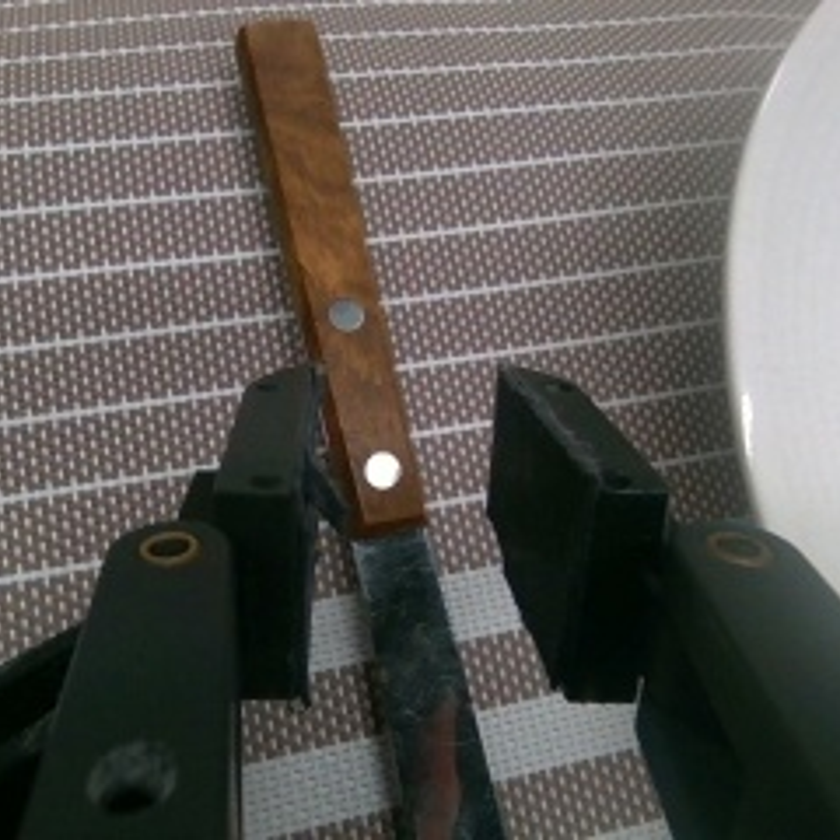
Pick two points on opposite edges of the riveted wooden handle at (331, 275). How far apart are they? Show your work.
Physical size ≈ 1.4 cm
Endpoints: (290, 285), (369, 267)
Apparent size = √((369 − 290)² + (285 − 267)²) = 81 px
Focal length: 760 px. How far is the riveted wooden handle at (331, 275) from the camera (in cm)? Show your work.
Distance = focal length × physical size / apparent size = 760 × 1.4 / 81 = 13.1 cm
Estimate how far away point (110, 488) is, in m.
0.13
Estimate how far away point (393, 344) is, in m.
0.14
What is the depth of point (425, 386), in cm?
14.1
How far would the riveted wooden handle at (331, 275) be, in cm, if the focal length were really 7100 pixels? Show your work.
Distance = focal length × physical size / apparent size = 7100 × 1.4 / 81 = 122.7 cm
